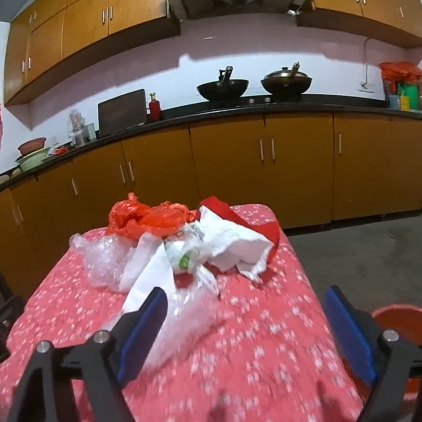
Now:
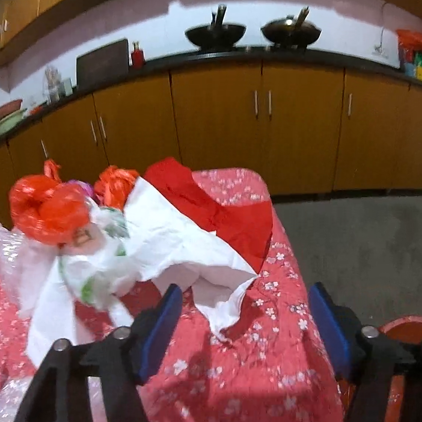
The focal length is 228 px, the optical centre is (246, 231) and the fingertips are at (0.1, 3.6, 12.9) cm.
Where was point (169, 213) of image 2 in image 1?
[226, 222]
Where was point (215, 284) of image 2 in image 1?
[249, 263]
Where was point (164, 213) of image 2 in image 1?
[223, 222]
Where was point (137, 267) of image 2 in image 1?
[210, 249]
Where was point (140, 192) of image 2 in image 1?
[205, 213]
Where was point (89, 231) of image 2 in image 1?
[182, 230]
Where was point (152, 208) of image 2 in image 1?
[215, 220]
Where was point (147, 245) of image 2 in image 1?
[217, 236]
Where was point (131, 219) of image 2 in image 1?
[204, 225]
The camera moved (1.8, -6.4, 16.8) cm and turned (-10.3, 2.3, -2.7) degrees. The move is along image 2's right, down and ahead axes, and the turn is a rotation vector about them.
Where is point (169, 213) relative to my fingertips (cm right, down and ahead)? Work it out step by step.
In image 1: (226, 222)
Lens distortion: small
Without the rotation = (226, 222) rotated by (10.3, -2.3, 2.7) degrees = (218, 179)
Disparity in x = 218 − 169 = 49 px
Pixels from centre = 218 − 246 = -28 px
Depth = (focal length × move right − pixels from centre × move ahead) ÷ disparity = (228 × 1.8 − (-28) × 16.8) ÷ 49 = (410.4 − (-470.4)) ÷ 49 = 880.8 ÷ 49 = 18.0 cm
Right of the camera ≈ -6.4 cm
Down from the camera ≈ -1.4 cm
From the fingertips = (right, down, depth) − fingertips = (-6.4, -1.4, 18.0) − (0.1, 3.6, 12.9) = (-6.5, -5.0, 5.1) cm
Between the fingers? no
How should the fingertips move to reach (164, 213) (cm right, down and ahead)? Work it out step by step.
In image 1: (223, 222)
Lens distortion: too large to triangulate
Depth ≈ 17.3 cm
Right of the camera ≈ -6.5 cm
Down from the camera ≈ -1.4 cm
From the fingertips = (right, down, depth) − fingertips = (-6.5, -1.4, 17.3) − (0.1, 3.6, 12.9) = (-6.6, -5.0, 4.4) cm
Between the fingers? no
